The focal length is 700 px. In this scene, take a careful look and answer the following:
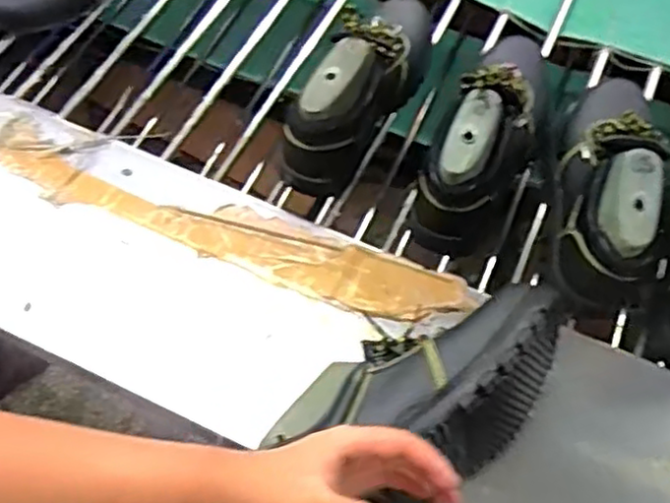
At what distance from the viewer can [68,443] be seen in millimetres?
473

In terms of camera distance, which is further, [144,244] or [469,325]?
[144,244]

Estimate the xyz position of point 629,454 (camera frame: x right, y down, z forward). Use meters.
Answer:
(0.269, 0.185, 0.654)

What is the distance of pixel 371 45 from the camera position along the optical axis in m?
0.76

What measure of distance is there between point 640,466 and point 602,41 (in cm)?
59.3

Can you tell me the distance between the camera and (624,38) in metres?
0.97

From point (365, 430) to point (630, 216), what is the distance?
0.36 m

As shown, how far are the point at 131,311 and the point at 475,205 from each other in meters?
0.36

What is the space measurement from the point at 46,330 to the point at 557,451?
50.4cm

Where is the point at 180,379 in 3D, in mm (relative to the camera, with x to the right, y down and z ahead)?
(-148, 122, 676)

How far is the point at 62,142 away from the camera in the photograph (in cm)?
79.3

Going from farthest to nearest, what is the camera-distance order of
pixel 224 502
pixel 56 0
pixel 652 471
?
pixel 56 0 → pixel 652 471 → pixel 224 502

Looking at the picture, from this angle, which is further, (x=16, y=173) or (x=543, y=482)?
(x=16, y=173)

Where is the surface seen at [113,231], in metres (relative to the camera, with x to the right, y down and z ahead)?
(-0.235, -0.021, 0.743)

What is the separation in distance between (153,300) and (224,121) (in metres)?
0.83

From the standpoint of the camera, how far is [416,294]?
711 mm

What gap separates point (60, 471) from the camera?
1.485ft

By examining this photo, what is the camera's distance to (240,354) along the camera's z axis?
2.269 feet

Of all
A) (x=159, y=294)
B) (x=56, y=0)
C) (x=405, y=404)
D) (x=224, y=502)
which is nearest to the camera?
(x=224, y=502)

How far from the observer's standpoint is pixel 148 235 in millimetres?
743

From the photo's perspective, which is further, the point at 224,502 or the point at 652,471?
the point at 652,471

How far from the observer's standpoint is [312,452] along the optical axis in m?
0.45

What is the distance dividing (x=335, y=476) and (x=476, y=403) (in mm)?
154
